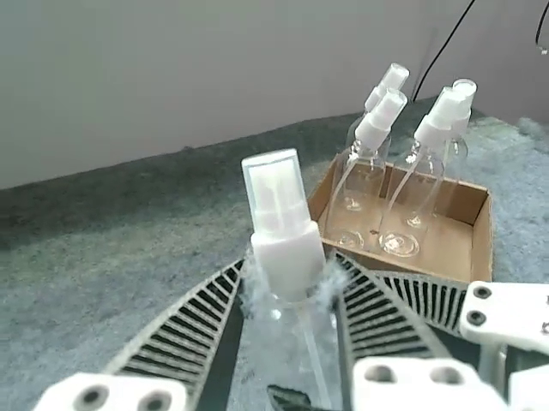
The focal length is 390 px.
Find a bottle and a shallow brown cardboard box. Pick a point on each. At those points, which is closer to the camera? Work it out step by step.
Bottle: pixel (358, 171), depth ≈ 31.1 cm
Shallow brown cardboard box: pixel (456, 247), depth ≈ 37.0 cm
Comparison: 31.1 < 37.0
Closer: bottle
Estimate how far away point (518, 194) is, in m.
0.46
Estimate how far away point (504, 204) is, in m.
0.44
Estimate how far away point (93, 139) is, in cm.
43.0
